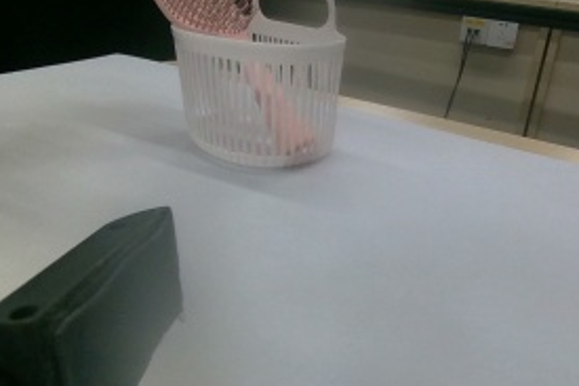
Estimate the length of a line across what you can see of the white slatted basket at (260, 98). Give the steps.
Actual span ≈ 12.2 cm
Edges: (182, 79), (342, 56)
Span in pixels = √((342 - 182)² + (79 - 56)²) = 162 px
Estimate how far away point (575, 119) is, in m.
1.428
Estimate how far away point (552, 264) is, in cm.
26.2
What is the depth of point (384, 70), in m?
1.628
